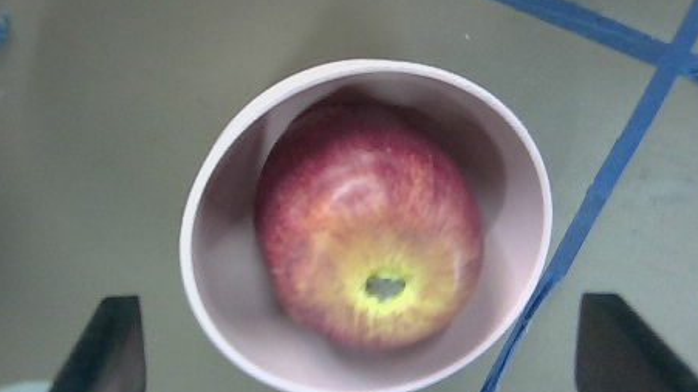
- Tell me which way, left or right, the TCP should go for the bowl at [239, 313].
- left
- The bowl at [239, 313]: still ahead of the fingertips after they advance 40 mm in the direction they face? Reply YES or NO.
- YES
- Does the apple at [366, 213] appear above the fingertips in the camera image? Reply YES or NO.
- YES
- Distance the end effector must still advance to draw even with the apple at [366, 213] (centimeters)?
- 5.2 cm
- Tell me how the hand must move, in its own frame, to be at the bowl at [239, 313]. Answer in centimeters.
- left: 3.6 cm / down: 3.7 cm / forward: 8.0 cm
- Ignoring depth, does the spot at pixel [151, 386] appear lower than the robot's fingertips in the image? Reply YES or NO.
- YES
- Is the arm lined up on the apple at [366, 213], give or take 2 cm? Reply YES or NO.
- YES
